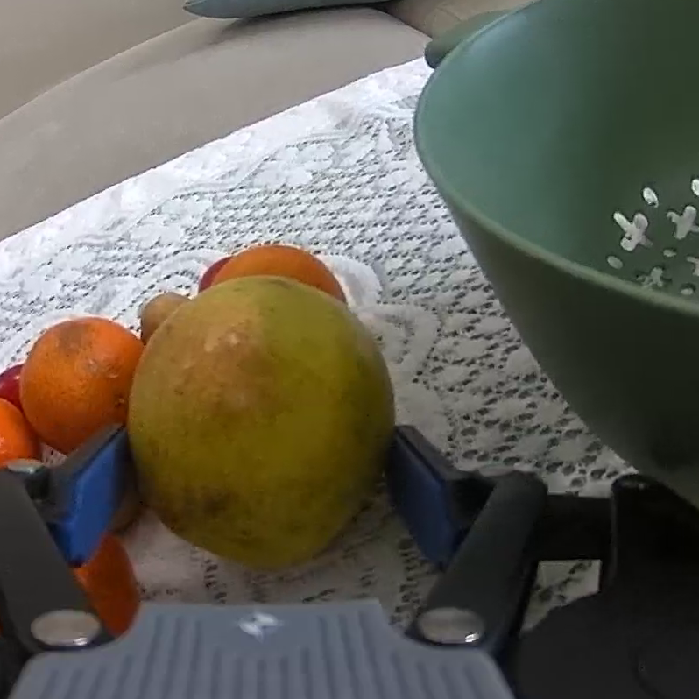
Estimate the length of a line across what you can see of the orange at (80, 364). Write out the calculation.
Real size ≈ 4.5 cm
Edge pixels: (60, 451), (92, 317)
Size in the image = √((92 − 60)² + (451 − 317)²) = 138 px
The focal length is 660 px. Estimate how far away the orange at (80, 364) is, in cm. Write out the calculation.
Distance from the camera = focal length × real size ÷ size in the image = 660 × 4.5 ÷ 138 = 21.5 cm
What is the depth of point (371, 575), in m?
0.14
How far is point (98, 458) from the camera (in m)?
0.12
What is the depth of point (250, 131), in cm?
43.8
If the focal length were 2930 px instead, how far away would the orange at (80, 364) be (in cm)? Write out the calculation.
Distance from the camera = focal length × real size ÷ size in the image = 2930 × 4.5 ÷ 138 = 95.5 cm
